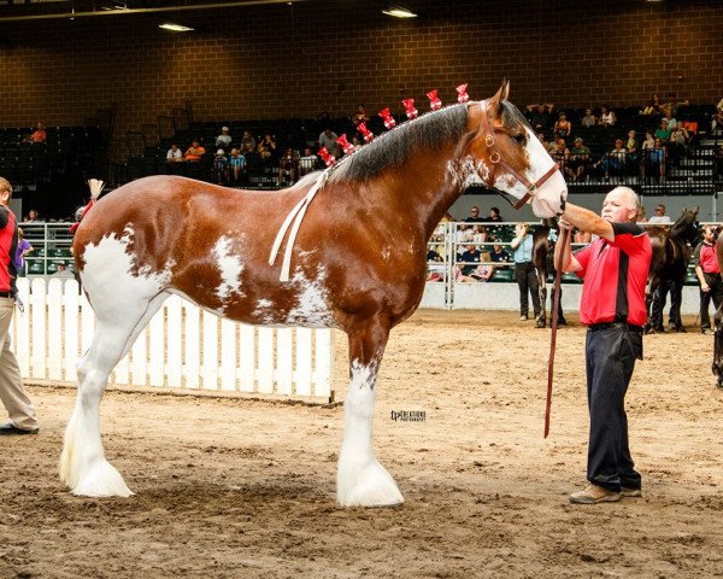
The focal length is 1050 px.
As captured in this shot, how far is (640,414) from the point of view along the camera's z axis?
9586 mm

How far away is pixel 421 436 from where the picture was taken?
8.43m

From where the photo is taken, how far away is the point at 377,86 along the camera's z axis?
32000 millimetres

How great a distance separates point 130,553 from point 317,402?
499 centimetres

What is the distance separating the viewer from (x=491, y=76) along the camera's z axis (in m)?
30.8

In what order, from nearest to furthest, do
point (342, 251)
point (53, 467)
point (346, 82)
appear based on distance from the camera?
point (342, 251), point (53, 467), point (346, 82)

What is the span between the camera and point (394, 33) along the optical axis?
31.9 meters

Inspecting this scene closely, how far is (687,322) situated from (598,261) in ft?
46.5

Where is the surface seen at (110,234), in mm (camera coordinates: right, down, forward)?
(-1497, -327, 6246)

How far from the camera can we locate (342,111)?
32375 millimetres

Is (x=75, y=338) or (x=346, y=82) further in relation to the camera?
(x=346, y=82)

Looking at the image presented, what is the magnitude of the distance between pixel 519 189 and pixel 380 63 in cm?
2679

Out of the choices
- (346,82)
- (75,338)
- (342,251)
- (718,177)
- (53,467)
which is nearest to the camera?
(342,251)

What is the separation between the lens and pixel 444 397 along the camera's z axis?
34.8 feet

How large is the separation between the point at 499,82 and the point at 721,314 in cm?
1991

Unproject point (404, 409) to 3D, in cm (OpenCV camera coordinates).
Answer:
(40, 111, 975)

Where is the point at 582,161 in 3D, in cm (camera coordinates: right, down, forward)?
(540, -314, 2562)

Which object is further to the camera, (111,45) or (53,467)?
(111,45)

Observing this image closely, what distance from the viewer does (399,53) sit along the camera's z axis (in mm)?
31859

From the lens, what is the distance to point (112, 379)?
1107 cm

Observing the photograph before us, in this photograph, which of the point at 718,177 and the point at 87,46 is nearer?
the point at 718,177

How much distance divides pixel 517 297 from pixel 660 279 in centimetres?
492

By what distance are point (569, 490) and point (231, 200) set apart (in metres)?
2.72
